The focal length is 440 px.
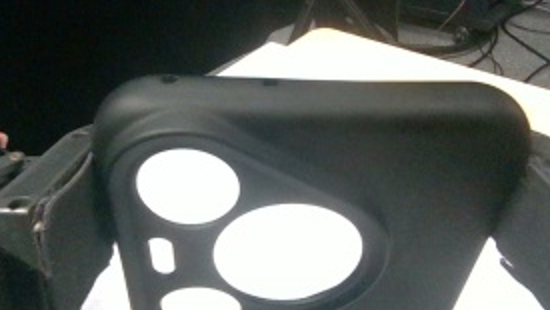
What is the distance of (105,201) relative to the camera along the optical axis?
0.271 feet

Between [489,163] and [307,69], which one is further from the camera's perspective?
[307,69]

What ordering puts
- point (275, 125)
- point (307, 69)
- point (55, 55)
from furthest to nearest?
point (55, 55)
point (307, 69)
point (275, 125)

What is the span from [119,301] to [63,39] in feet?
2.756

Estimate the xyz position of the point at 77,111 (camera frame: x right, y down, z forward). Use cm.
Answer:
(-50.7, -11.3, 108.5)

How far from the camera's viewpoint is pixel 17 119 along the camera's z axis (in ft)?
3.175

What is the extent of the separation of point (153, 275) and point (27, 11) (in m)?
1.002

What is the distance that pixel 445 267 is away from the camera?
0.092 meters

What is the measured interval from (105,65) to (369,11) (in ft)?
3.060

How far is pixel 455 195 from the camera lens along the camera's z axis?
0.082 metres

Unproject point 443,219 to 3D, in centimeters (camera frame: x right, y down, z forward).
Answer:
(3.2, 1.2, 8.5)

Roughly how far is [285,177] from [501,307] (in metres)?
0.267

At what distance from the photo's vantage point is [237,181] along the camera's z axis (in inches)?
3.03

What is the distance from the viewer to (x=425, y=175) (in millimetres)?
80

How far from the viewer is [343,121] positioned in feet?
0.242

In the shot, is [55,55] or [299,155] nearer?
[299,155]

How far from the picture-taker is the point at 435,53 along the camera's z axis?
158.0 cm

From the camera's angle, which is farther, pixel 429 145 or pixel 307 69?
pixel 307 69

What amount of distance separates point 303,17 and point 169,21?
0.532 metres

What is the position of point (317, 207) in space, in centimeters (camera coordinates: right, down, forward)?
(0.8, 0.9, 8.1)

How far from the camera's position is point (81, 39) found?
1.013 meters

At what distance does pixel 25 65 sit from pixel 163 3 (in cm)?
40.7

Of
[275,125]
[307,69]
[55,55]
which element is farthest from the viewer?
[55,55]
